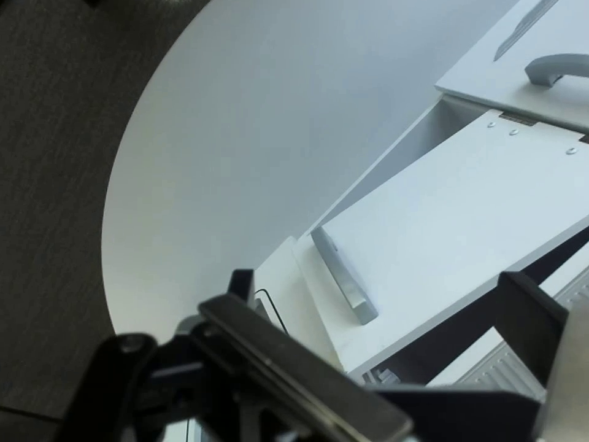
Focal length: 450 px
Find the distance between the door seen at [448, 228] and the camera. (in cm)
The depth is 34.1 centimeters.
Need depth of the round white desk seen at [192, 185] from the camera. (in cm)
55.8 centimeters from the camera.
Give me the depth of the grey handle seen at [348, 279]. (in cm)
Roughly 32.2 centimeters.
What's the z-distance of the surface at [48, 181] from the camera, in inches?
Its depth is about 48.4 inches.
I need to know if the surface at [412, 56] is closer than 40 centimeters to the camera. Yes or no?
No
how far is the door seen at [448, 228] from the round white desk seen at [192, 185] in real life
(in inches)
Just about 13.0 inches.
